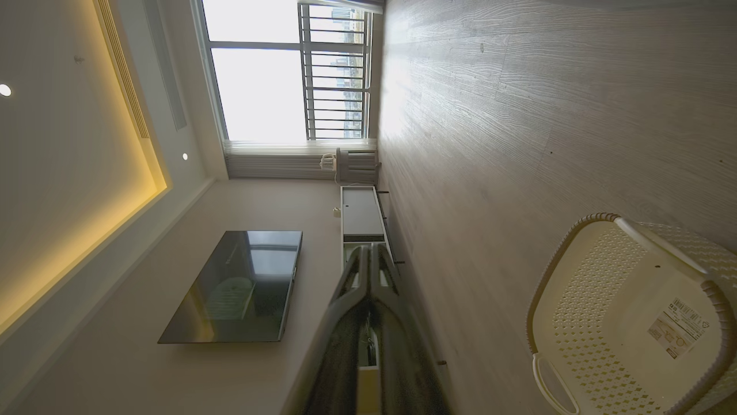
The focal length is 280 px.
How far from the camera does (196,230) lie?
2.913 metres

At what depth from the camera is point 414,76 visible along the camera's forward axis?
6.244 ft

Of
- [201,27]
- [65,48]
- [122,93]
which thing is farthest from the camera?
[201,27]

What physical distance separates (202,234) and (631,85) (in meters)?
3.231

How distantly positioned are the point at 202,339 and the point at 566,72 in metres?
2.175

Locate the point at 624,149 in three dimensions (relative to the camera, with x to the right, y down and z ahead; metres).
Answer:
(0.452, -0.099, 0.487)

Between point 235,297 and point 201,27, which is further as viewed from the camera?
point 201,27

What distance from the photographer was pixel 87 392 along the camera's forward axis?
1567 mm

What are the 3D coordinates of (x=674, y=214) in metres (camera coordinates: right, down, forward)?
(0.461, 0.012, 0.409)

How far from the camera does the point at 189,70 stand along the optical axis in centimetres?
325.7

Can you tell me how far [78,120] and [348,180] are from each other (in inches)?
102.63

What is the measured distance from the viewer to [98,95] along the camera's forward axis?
256.1 centimetres

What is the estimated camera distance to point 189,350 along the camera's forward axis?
1789 millimetres

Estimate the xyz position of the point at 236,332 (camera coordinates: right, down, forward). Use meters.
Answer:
(-0.833, 0.807, 1.803)

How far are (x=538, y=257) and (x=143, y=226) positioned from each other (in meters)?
3.372

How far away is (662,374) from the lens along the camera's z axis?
411mm

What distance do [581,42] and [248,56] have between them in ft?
12.298

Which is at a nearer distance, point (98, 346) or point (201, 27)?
point (98, 346)

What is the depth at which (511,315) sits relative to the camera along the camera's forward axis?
0.854m

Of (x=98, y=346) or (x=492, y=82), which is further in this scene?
(x=98, y=346)

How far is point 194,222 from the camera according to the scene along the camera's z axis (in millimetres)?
3026

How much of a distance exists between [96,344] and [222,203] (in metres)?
1.817

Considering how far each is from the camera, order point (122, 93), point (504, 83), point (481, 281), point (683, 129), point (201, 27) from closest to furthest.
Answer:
point (683, 129), point (504, 83), point (481, 281), point (122, 93), point (201, 27)
